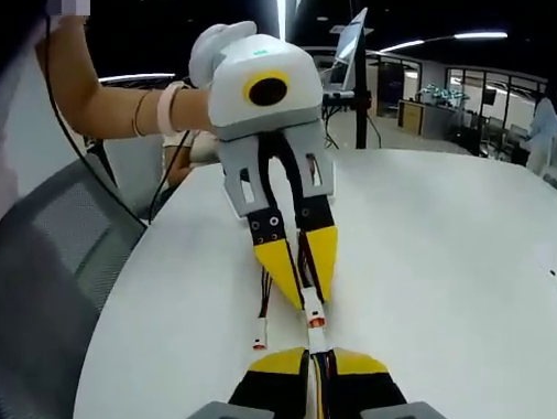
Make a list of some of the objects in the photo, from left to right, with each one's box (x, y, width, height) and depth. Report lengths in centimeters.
1. wooden cabinet: [398, 100, 26, 36]; 382.4 cm
2. gray mesh chair: [482, 117, 22, 33]; 320.7 cm

